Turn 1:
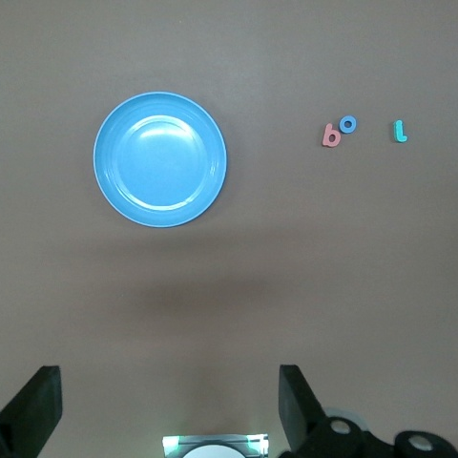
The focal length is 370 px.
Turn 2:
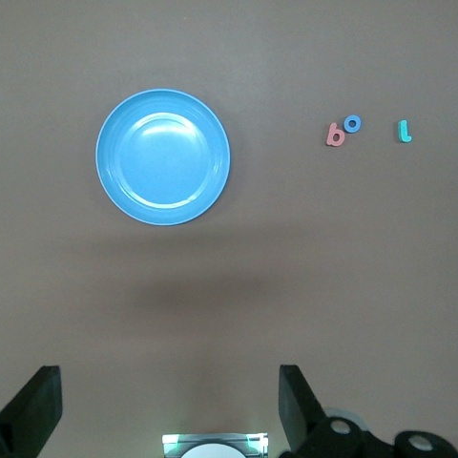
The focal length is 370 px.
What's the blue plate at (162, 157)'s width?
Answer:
around 19.9 centimetres
